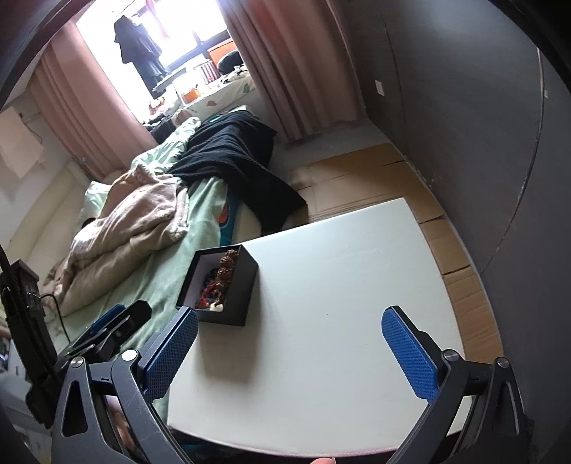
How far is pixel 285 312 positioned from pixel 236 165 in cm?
64.4

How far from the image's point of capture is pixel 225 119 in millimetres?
1057

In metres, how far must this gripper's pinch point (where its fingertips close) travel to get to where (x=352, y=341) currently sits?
0.163

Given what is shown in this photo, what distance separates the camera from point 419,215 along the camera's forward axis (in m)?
0.801

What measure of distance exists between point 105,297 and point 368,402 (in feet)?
2.554

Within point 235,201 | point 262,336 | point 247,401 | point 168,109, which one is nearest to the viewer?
point 247,401

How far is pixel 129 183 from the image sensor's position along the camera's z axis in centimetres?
64.1

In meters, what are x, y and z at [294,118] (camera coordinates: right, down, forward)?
(0.040, -0.896, 1.364)

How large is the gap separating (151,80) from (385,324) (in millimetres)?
2376

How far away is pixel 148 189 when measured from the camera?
57.6cm

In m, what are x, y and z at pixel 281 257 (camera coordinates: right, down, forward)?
(-0.013, 0.019, 0.371)

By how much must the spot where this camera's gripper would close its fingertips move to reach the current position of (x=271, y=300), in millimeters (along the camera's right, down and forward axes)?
(-27, 47, 199)

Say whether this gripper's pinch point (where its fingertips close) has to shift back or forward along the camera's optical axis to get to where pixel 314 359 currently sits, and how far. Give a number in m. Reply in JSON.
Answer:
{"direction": "forward", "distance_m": 0.121}

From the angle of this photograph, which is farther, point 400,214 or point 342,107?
point 342,107

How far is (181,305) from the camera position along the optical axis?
0.321 metres

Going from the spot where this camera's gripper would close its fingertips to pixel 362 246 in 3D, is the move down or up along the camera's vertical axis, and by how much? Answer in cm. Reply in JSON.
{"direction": "up", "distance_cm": 3.6}

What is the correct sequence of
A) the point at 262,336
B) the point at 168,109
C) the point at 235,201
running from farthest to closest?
the point at 168,109
the point at 235,201
the point at 262,336

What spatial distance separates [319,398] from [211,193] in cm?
61.9

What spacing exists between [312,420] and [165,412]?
0.265 m

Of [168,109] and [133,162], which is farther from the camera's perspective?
[168,109]

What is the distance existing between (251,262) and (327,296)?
0.139 m

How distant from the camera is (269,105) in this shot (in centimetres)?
128.4

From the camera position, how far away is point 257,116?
1393 mm

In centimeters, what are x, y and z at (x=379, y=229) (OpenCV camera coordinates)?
(14.3, -2.6, 32.4)

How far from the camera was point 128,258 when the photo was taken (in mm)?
505

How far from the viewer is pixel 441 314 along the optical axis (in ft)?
0.695

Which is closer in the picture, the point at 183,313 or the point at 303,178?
the point at 183,313
